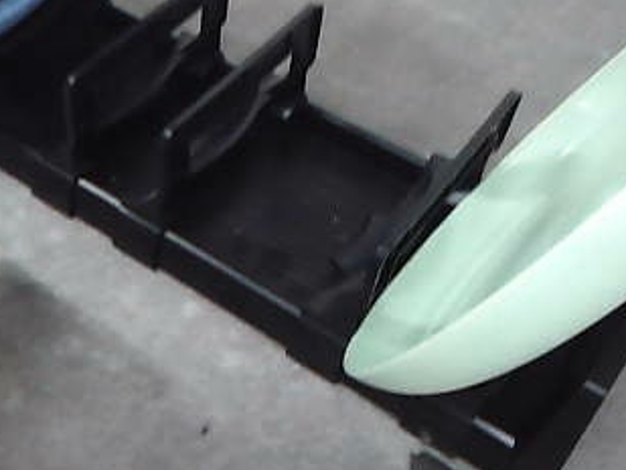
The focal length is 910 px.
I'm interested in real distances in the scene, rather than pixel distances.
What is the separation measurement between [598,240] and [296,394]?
16.6cm

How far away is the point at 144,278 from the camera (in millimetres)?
385

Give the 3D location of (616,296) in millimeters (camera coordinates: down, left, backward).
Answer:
(15, -73, -234)

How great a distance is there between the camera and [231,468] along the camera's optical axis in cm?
33.2

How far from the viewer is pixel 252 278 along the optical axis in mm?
364

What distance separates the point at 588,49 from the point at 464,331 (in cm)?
31.9

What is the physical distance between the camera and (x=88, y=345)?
1.178ft

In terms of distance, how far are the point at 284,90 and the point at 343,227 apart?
2.76 inches

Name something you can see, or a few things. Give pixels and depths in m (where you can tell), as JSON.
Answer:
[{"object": "black plate rack", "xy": [201, 189], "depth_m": 0.402}, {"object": "pale green plate", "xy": [604, 189]}]

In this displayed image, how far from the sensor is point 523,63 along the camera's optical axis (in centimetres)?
50.1

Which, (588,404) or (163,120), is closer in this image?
(588,404)

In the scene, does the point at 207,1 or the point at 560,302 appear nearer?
the point at 560,302

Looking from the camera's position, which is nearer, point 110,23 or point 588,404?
point 588,404

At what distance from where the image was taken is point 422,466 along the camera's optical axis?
12.4 cm

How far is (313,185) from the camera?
42.2 centimetres

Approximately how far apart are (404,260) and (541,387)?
0.074 m

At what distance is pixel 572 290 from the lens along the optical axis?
0.228m

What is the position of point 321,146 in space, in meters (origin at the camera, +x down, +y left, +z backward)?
(-0.042, -0.004, -0.438)
